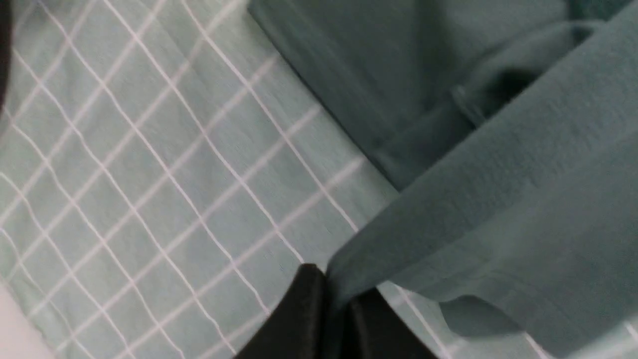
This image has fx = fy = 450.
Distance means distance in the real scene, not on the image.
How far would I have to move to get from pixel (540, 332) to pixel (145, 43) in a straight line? 31.1 cm
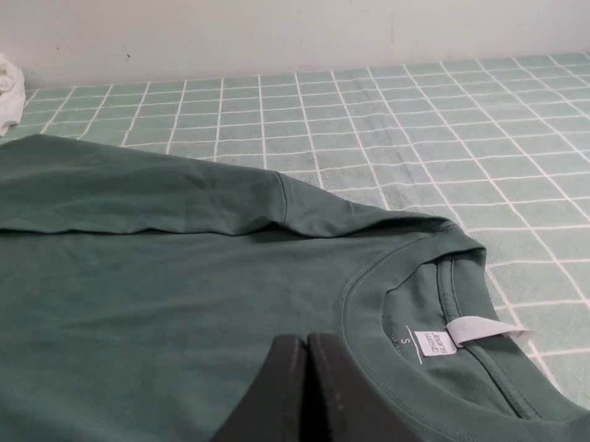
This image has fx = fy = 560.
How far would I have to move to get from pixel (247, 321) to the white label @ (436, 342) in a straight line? 11.4 cm
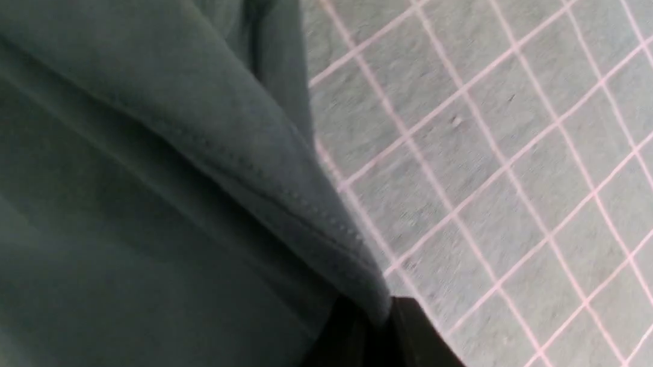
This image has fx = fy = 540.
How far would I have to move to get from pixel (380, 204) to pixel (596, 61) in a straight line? 15.8 cm
